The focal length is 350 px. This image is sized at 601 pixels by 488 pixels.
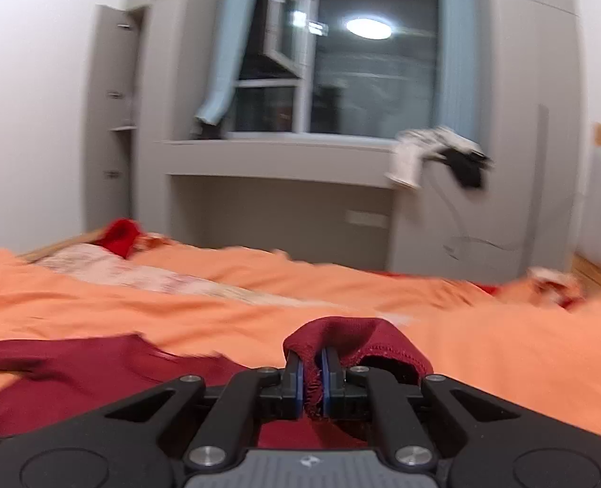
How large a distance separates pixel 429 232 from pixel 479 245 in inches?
11.02

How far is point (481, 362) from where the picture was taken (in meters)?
0.426

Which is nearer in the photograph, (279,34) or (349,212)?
(279,34)

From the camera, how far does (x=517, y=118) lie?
148.8cm

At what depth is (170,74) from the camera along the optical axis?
1.893m

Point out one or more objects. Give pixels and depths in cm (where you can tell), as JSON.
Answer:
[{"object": "bed", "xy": [520, 357], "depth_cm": 38.6}, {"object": "sleeve cuff", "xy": [357, 341]}]

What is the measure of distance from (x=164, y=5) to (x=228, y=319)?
2204 mm

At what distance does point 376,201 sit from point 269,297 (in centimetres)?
164.7

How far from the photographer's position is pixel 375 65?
240.4cm

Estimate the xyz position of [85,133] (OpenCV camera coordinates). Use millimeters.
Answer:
(-1401, -744, 1894)

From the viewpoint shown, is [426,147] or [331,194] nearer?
[426,147]

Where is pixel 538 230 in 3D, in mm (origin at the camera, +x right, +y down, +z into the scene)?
(1261, -93, 1556)

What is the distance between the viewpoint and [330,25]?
2376 mm

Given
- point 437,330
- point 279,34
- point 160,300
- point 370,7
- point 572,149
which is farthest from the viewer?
point 370,7

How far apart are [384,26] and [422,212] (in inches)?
65.15

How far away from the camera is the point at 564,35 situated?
1.284 metres

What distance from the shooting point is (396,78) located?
2.393 metres

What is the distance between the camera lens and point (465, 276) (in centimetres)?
170.7
